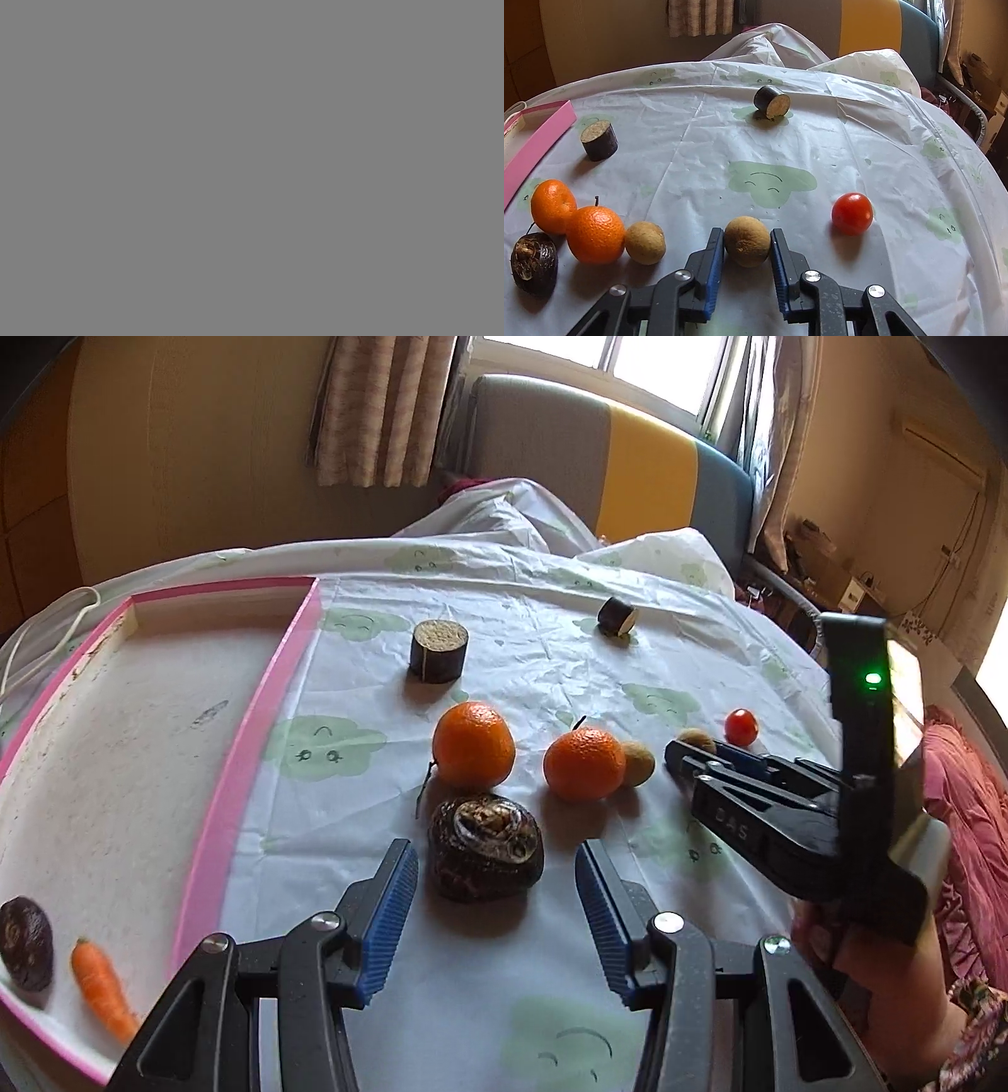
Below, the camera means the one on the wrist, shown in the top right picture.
Query: Width of the brown kiwi seen at (747, 240) please.
A. 0.024 m
B. 0.041 m
Result: A. 0.024 m
Query: Roughly how far is the cherry tomato seen at (852, 213) from the brown kiwi seen at (747, 240) in the actual scene?
A. 0.148 m
B. 0.068 m
C. 0.014 m
D. 0.031 m
Result: B. 0.068 m
Query: What's the depth of the brown kiwi seen at (747, 240) in this frame?
A. 0.676 m
B. 0.366 m
C. 0.107 m
D. 0.198 m
Result: C. 0.107 m
